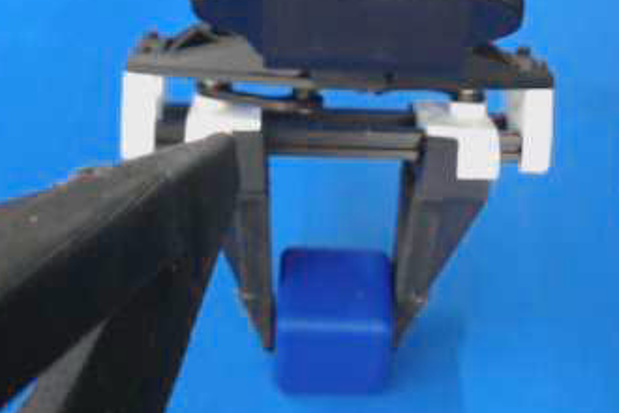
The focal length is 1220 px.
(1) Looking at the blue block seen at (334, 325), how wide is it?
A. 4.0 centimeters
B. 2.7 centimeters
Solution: A
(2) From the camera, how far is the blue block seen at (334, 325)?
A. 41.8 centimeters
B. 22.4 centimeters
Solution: A
